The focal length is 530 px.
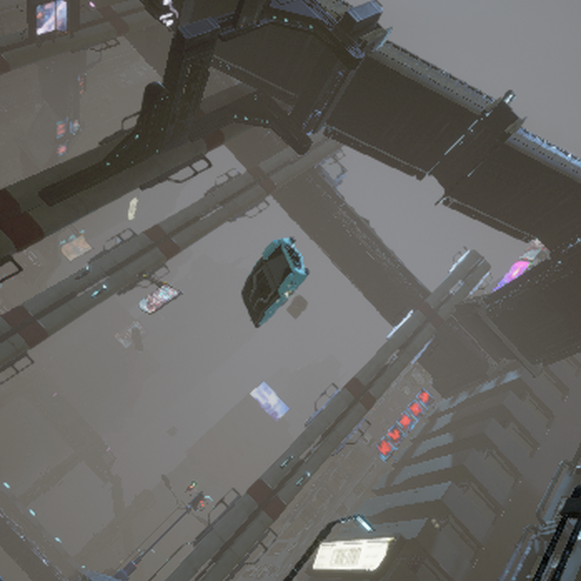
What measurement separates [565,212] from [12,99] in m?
70.4

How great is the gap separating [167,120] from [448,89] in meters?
12.2

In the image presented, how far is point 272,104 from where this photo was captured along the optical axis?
84.4ft

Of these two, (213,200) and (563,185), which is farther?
(213,200)

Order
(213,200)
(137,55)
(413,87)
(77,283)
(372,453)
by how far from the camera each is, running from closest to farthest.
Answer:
(413,87) → (77,283) → (213,200) → (372,453) → (137,55)

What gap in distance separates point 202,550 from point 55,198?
59.8 ft

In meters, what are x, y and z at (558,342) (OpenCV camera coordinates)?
(16.09, 3.09, 30.41)

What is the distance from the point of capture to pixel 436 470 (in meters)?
35.7

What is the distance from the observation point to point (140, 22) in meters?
40.6

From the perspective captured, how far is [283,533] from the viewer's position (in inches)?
2526

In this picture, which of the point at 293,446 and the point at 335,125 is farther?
the point at 293,446

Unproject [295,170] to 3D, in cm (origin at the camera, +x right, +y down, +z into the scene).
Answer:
(58, -879, 3990)

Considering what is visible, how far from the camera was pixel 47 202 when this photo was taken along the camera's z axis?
20251mm

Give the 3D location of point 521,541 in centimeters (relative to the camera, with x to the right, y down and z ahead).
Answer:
(930, 1005, 2012)

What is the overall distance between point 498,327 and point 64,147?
5479 cm

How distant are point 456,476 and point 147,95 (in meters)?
29.3

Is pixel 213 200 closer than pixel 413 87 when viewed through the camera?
No

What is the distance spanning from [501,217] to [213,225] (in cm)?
1793

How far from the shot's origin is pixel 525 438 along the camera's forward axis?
36.3 m

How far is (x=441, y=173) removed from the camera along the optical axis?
27.3 m

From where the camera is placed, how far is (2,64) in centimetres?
3499

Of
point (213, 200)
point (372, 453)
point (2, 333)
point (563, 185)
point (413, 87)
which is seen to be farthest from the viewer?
point (372, 453)

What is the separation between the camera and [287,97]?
26504 mm
